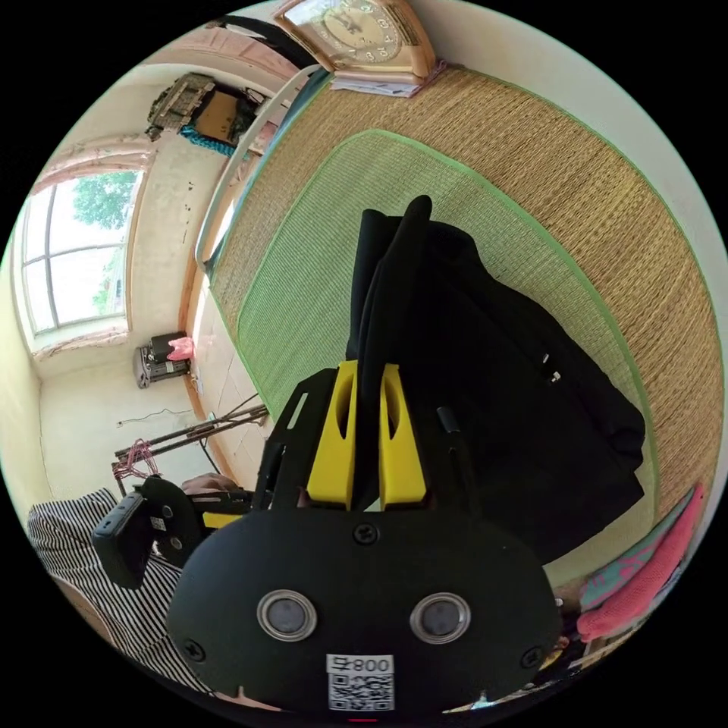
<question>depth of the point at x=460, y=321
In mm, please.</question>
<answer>237 mm</answer>
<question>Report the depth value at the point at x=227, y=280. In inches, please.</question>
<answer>23 in</answer>
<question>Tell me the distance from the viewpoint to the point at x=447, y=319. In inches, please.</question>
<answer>10 in</answer>
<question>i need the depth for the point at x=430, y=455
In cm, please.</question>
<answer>7 cm</answer>
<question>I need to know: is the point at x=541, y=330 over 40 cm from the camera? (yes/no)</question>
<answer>no</answer>
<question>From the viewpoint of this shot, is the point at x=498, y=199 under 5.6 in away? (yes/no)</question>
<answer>no</answer>
